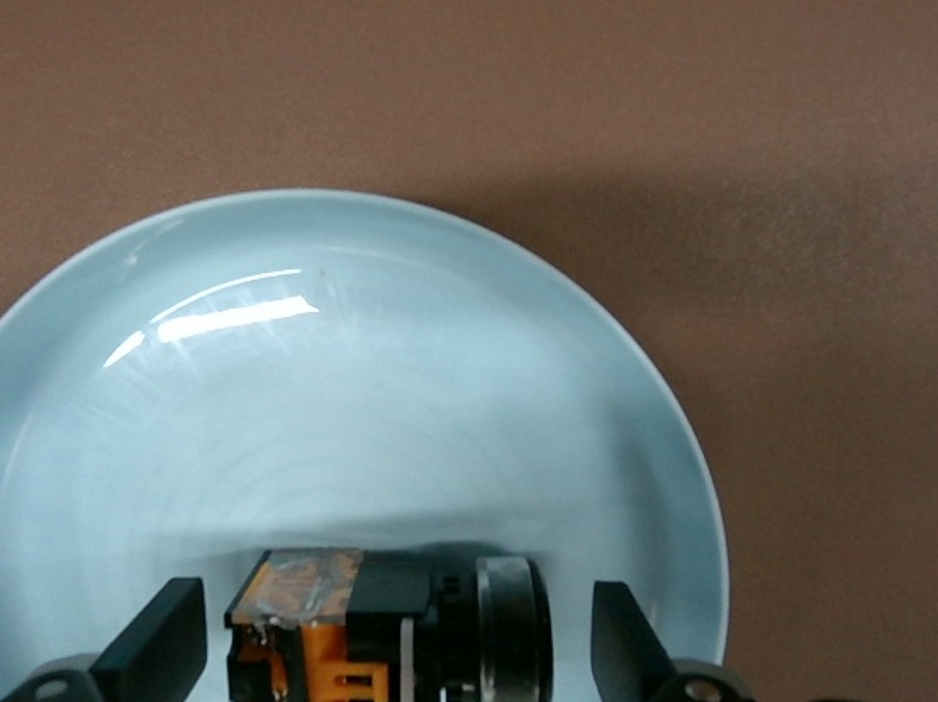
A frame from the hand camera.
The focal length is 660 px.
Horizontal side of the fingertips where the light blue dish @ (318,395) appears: left
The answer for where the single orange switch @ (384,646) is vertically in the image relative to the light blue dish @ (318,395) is down.
